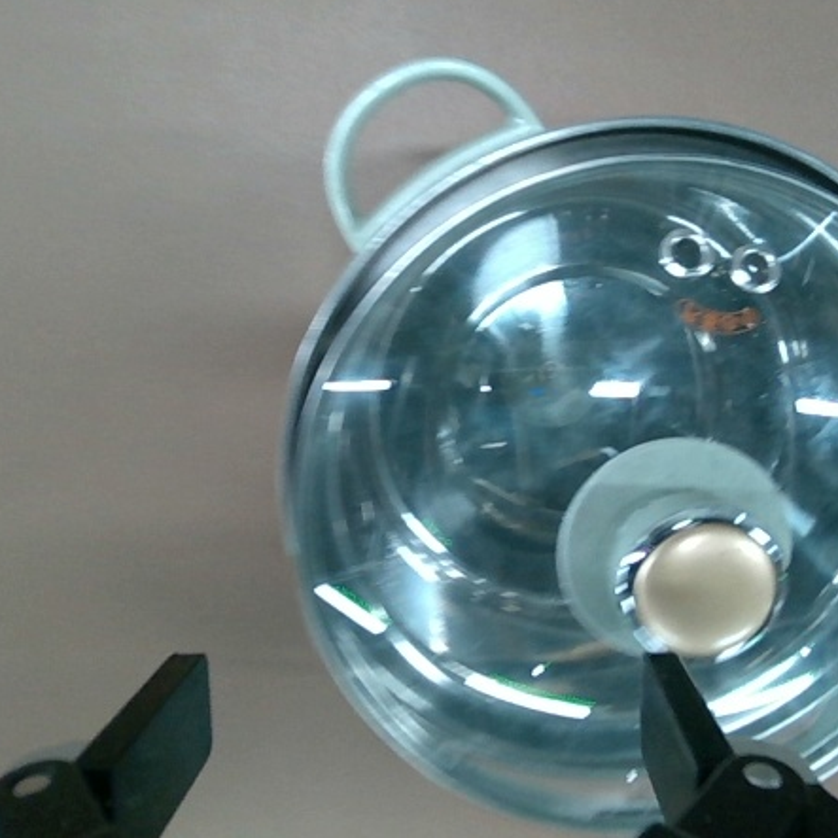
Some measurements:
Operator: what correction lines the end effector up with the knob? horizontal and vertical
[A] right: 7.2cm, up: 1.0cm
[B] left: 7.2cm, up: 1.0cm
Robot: A
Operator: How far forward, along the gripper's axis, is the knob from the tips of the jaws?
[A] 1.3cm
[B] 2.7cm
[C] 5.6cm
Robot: B
